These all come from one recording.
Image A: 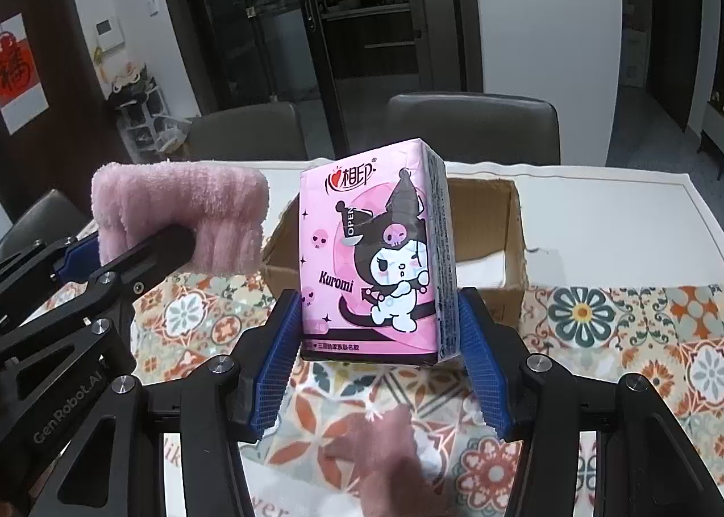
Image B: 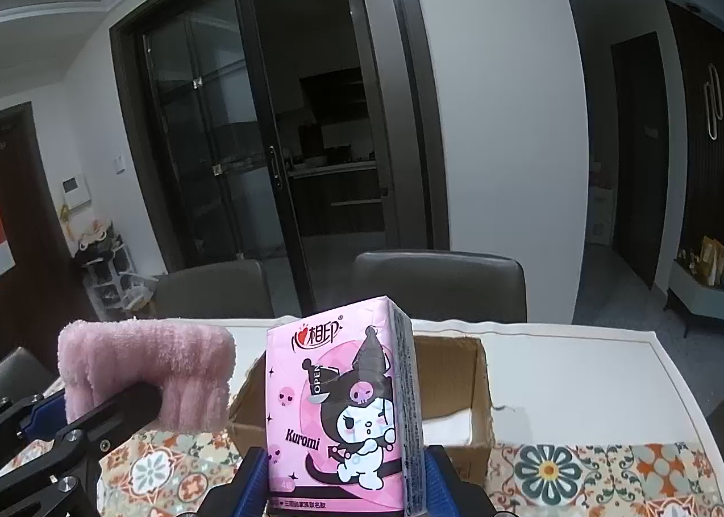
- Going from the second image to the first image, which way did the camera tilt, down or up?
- down
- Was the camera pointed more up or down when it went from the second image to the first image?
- down
